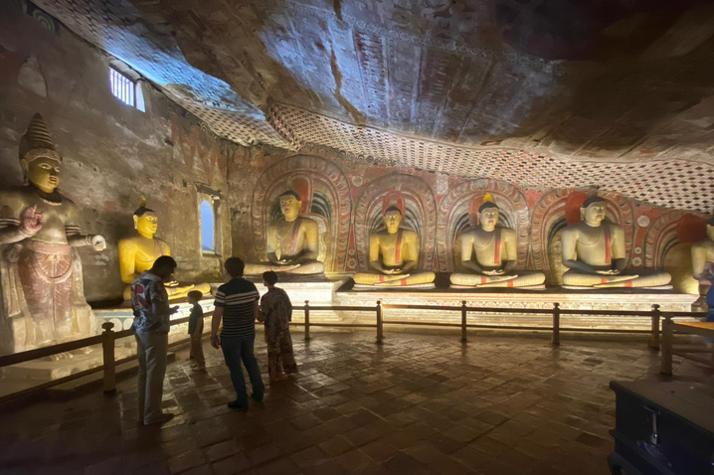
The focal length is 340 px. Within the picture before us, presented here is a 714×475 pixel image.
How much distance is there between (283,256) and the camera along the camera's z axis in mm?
8650

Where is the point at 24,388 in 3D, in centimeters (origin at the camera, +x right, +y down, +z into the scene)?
(-370, 167, 369)

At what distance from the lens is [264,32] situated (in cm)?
454

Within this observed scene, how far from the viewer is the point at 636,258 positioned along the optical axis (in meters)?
7.42

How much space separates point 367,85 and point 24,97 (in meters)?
4.74

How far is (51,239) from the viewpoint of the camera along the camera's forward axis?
434 centimetres

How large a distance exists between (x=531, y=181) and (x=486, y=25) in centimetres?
503

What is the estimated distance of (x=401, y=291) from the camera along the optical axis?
724cm

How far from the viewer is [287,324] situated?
4.09 m

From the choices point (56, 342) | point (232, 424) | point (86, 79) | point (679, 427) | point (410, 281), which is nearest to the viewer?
point (679, 427)

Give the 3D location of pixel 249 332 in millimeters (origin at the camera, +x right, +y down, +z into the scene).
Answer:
(-1049, 922, 3277)

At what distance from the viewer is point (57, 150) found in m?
4.99

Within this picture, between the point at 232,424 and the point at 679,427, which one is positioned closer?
the point at 679,427

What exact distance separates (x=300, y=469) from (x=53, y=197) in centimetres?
473

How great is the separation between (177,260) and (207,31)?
4632 millimetres

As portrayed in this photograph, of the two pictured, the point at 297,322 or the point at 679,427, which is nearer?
the point at 679,427

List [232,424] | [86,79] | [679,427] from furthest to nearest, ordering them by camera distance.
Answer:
1. [86,79]
2. [232,424]
3. [679,427]

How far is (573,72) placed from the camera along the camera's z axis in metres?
3.82

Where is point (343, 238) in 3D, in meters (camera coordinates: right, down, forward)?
(-0.37, 0.04, 9.07)

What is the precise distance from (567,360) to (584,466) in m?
2.73

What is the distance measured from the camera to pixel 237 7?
13.7 ft

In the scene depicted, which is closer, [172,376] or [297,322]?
[172,376]

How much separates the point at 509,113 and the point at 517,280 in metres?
3.55
